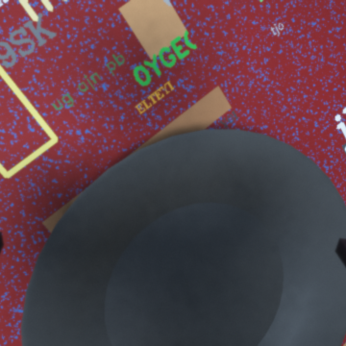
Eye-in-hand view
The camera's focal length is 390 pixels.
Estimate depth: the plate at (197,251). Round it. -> About 25 centimeters from the camera.
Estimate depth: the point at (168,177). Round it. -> About 23 centimeters from the camera.
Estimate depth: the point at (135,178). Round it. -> About 21 centimeters from the camera.
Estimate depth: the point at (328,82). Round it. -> About 27 centimeters from the camera.
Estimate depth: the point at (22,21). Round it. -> About 20 centimeters from the camera.
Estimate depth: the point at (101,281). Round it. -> About 23 centimeters from the camera.
